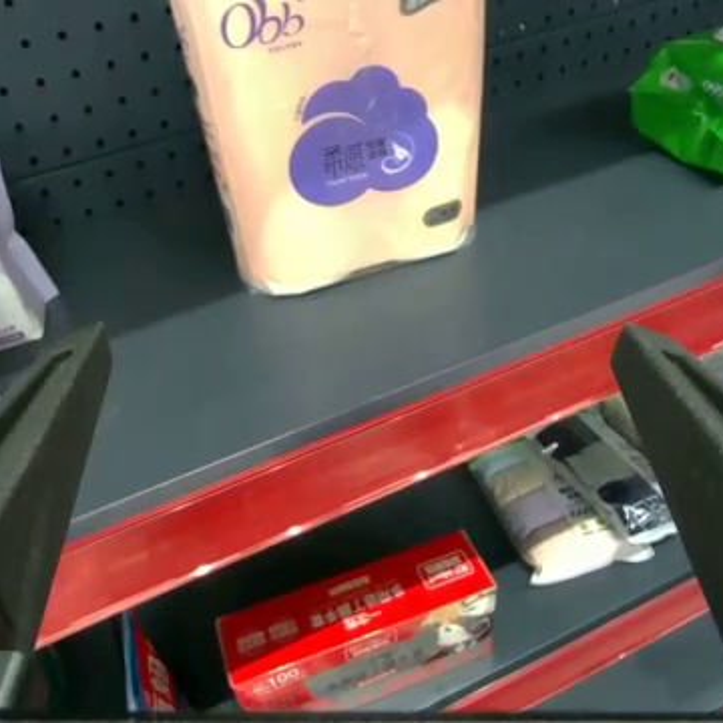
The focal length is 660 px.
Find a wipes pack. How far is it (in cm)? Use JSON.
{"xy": [338, 81], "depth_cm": 33.9}
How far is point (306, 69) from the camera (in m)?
0.33
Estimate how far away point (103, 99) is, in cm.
49.0
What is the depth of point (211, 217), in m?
0.51
